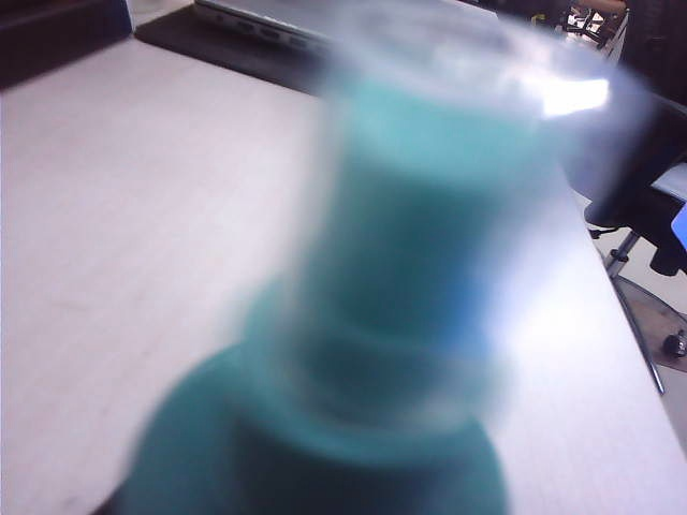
<question>Estimate, in the real 3D scene, the distance from the point at (x=18, y=413) to the point at (x=566, y=271). Answer in centimetres. Digits only.</question>
<answer>22.5</answer>
<question>Which one's further back, the point at (x=191, y=459) or the point at (x=566, y=271)?</question>
<answer>point at (x=566, y=271)</answer>
<question>Camera distance of the point at (x=248, y=281), in centimetres? Digits only.</question>
<answer>17.8</answer>
<question>I'm checking: the point at (x=104, y=279) further than 10 centimeters from the camera? Answer yes or no.</question>
<answer>Yes.</answer>
<question>What's the camera depth reading for the point at (x=62, y=185), in centimetres? Digits only.</question>
<answer>19.3</answer>
<question>depth check: the point at (x=276, y=266) vs the point at (x=18, y=413), which is farther</question>
<answer>point at (x=276, y=266)</answer>
